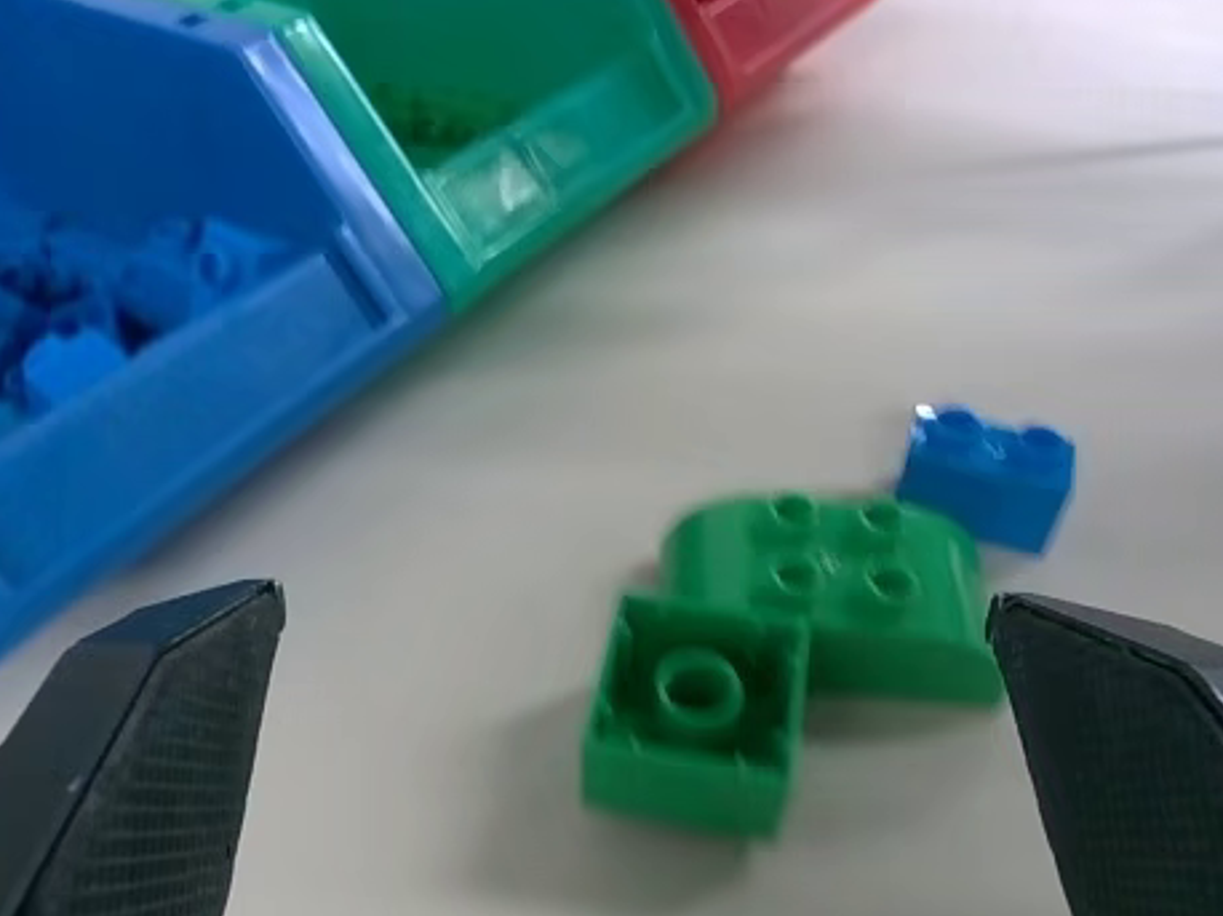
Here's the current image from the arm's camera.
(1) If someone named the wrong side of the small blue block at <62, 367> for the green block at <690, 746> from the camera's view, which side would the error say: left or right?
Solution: left
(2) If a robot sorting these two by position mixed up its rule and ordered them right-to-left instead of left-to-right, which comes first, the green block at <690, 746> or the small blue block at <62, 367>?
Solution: the green block
